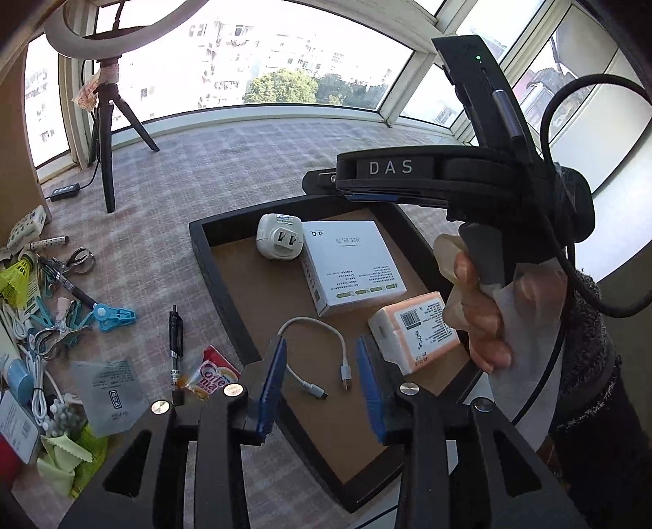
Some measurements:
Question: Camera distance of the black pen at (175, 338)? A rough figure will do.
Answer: It's about 22 cm away.

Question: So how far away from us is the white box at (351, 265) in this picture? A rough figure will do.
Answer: Its depth is about 31 cm.

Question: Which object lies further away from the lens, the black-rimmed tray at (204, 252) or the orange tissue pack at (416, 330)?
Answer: My answer is the orange tissue pack.

